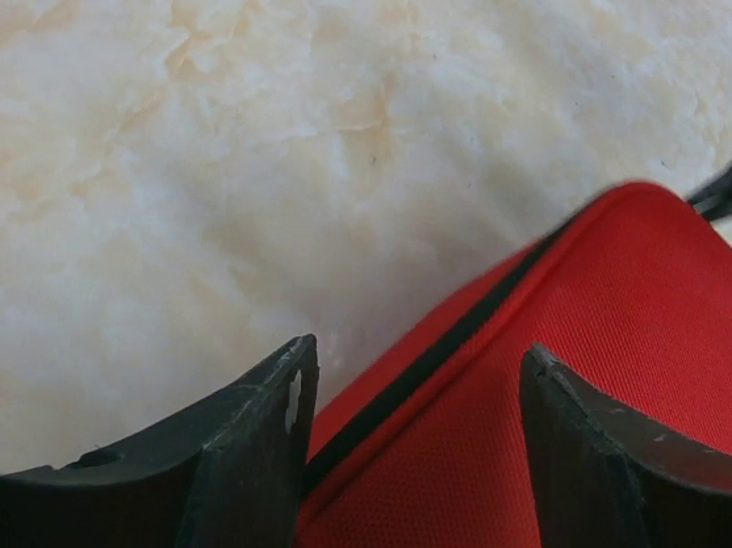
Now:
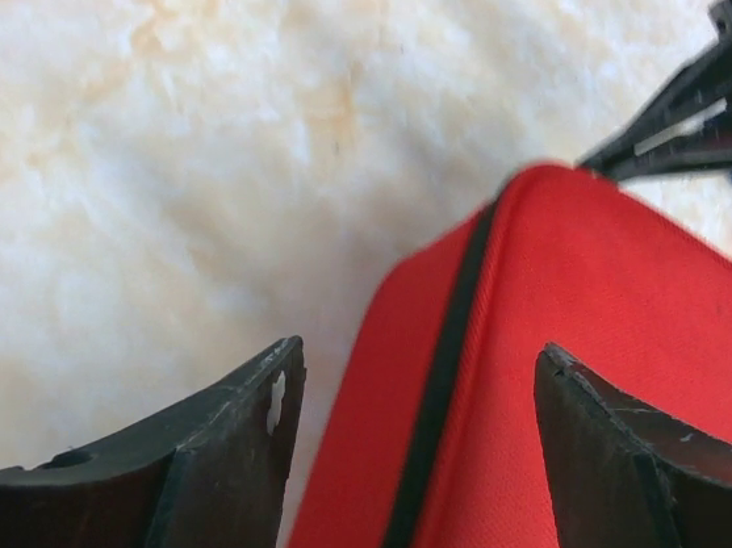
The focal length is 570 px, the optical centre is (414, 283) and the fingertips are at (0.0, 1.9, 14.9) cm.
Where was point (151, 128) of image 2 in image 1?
[189, 151]
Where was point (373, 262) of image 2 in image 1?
[416, 276]
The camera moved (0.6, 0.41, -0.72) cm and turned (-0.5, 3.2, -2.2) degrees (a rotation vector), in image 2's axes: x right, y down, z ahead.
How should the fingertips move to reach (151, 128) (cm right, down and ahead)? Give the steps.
Same point in image 1: (189, 151)
Lens distortion: small
Corrected for the turn = (189, 151) rotated by (0.5, -3.2, 2.2) degrees = (156, 133)
Parallax in x = 156 - 151 = 5 px, too small to triangulate
Depth by eye ≈ 24.5 cm
Right of the camera ≈ -11.4 cm
Down from the camera ≈ -6.8 cm
From the fingertips = (right, down, depth) - fingertips = (-11.4, -6.8, 24.5) - (0.0, 1.9, 14.9) = (-11.4, -8.7, 9.6) cm
Between the fingers? no
